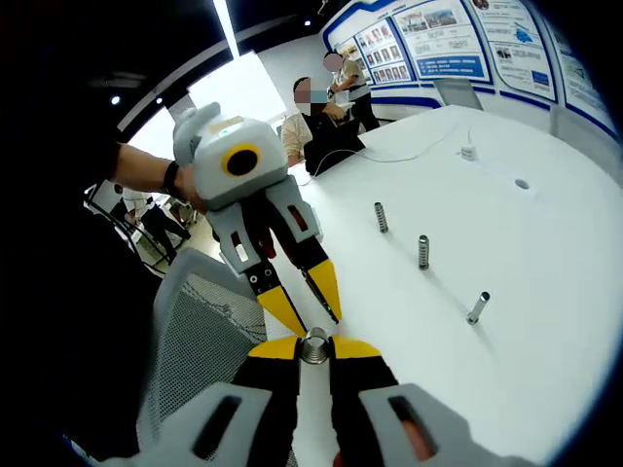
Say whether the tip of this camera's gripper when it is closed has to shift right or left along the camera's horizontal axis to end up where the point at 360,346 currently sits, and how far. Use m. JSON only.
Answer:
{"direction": "right", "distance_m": 0.017}

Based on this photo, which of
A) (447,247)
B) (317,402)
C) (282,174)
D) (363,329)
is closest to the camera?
(282,174)

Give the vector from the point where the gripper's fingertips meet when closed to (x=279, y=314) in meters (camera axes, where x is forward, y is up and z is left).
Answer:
(0.017, 0.007, 0.030)

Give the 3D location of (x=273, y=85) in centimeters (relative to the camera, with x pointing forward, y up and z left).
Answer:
(332.5, 327.4, 89.2)

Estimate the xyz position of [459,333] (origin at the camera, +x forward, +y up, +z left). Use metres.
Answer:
(0.179, -0.110, -0.171)

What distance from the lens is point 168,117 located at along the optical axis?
2930 millimetres

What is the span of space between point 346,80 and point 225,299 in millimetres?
2367

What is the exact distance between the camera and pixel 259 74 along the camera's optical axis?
311.4 cm

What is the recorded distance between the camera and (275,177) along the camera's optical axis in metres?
0.163

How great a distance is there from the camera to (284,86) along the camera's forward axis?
340.2 centimetres

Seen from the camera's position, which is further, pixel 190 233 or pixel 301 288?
pixel 190 233

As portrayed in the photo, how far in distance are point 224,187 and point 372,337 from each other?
0.758 feet

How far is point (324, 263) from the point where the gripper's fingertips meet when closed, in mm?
54

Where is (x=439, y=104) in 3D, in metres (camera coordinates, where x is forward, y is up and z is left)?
(1.843, 1.761, -1.602)

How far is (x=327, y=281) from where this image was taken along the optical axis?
0.151m

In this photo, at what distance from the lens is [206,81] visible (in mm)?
2857

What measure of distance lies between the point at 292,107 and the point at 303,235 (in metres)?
4.604

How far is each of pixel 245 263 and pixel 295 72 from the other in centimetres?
479.1

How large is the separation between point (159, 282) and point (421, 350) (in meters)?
0.387

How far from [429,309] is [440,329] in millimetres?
31

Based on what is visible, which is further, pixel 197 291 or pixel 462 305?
pixel 197 291

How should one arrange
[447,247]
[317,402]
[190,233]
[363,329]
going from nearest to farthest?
[317,402] → [363,329] → [447,247] → [190,233]

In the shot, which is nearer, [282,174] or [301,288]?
[282,174]

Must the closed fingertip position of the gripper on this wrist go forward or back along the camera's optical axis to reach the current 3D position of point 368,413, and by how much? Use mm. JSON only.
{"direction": "back", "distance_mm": 81}

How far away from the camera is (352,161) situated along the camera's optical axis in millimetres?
622

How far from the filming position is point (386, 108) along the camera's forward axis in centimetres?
292.9

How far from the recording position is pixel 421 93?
198.8cm
